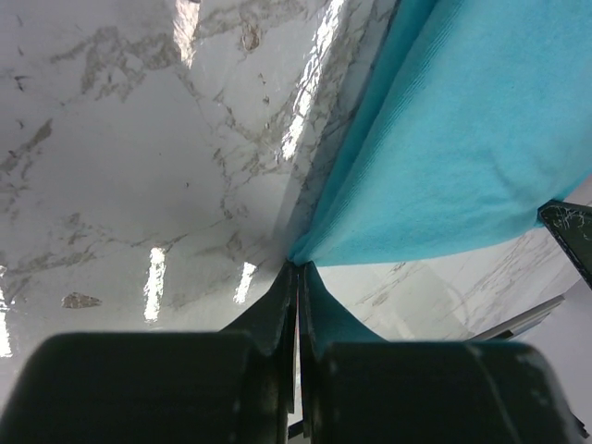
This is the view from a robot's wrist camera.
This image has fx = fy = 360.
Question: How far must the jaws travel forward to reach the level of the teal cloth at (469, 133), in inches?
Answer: 1.6 inches

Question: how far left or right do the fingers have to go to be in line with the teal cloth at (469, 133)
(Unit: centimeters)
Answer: right by 7.1 centimeters

